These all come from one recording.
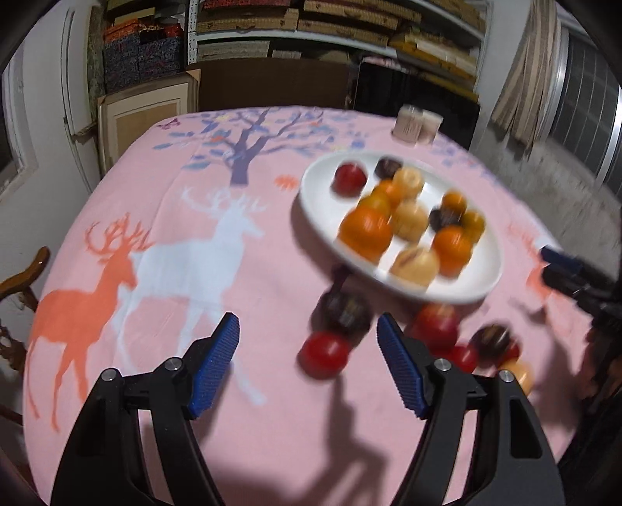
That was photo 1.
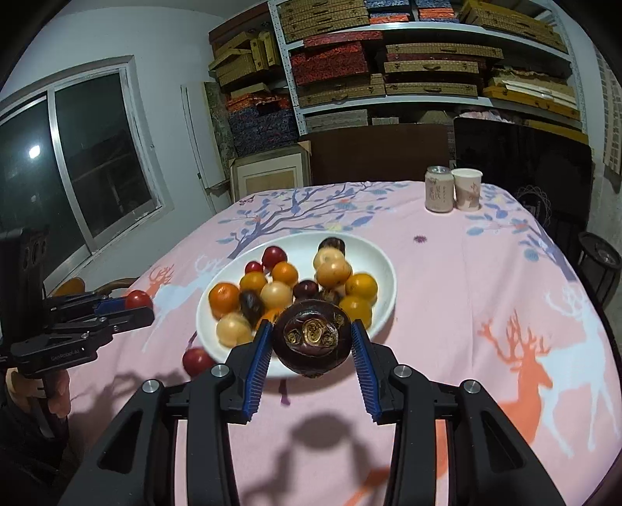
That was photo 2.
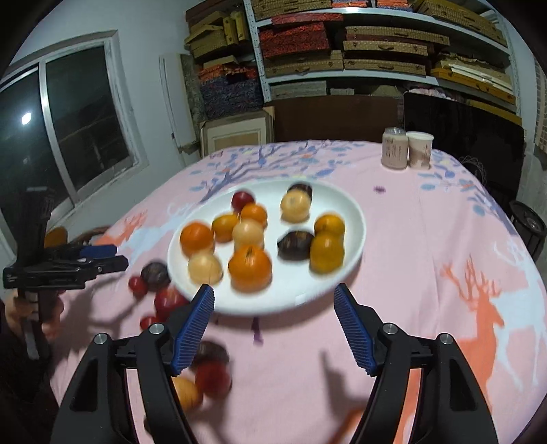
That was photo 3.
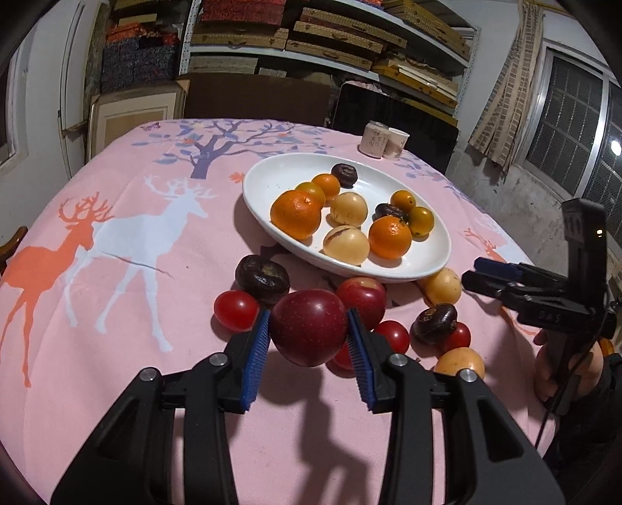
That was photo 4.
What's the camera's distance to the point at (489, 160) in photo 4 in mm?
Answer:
1237 millimetres
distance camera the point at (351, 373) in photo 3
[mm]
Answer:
134 millimetres
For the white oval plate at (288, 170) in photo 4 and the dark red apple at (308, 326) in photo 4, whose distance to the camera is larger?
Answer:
the white oval plate
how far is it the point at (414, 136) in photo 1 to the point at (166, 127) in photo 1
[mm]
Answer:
592 millimetres
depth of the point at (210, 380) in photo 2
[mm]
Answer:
69 millimetres
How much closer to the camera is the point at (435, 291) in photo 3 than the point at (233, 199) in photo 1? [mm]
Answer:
94 millimetres
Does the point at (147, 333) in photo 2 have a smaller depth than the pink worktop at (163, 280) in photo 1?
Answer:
no
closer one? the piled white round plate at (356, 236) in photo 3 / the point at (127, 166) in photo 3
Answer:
the piled white round plate at (356, 236) in photo 3
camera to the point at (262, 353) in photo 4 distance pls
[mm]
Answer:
97 millimetres
